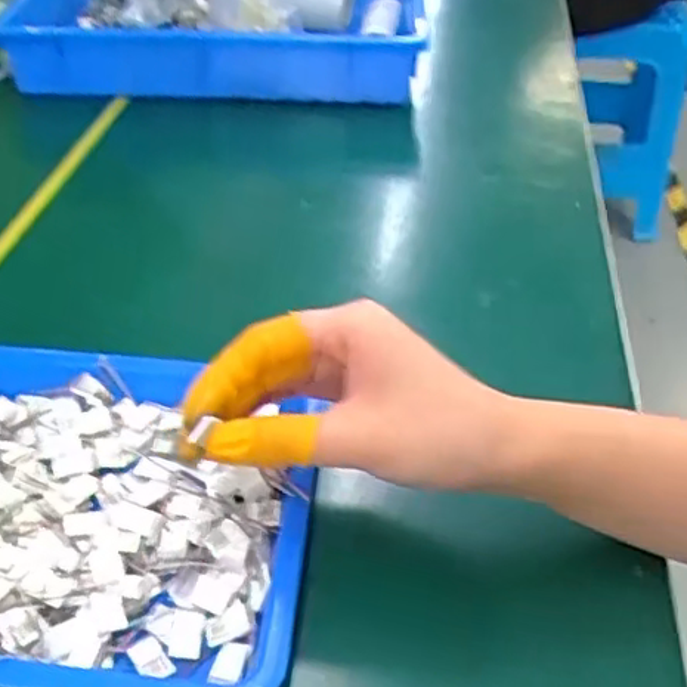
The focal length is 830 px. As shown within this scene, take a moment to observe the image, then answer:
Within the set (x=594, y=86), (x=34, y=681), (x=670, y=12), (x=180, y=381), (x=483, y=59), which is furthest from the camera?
(x=594, y=86)

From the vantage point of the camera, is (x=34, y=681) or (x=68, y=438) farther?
(x=68, y=438)

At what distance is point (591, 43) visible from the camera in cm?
166.2

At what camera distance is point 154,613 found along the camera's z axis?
33.4 cm

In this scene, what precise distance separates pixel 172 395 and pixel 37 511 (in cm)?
8.7

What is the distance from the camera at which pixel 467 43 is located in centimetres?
100.9

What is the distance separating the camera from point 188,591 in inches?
13.38

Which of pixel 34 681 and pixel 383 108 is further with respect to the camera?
pixel 383 108

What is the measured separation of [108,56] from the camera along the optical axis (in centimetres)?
68.0

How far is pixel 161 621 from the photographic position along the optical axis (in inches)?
13.11

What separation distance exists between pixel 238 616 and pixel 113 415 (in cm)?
12.6

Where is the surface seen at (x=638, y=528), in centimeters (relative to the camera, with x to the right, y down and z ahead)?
(11.9, 7.4, 34.4)

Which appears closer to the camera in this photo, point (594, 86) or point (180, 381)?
point (180, 381)

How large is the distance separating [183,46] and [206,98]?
0.174ft

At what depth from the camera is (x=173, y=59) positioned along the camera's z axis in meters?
0.673

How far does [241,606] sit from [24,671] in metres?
0.084

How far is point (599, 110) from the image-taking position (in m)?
2.043

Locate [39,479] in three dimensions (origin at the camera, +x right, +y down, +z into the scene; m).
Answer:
(-0.138, 0.061, 0.372)

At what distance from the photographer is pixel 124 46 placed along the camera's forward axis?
0.669 meters

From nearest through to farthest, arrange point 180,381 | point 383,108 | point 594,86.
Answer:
1. point 180,381
2. point 383,108
3. point 594,86

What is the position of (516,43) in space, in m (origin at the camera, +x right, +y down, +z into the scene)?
(0.217, -0.378, 1.044)

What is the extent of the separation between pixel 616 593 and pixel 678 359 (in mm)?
1502

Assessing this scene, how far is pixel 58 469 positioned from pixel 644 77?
1.751m
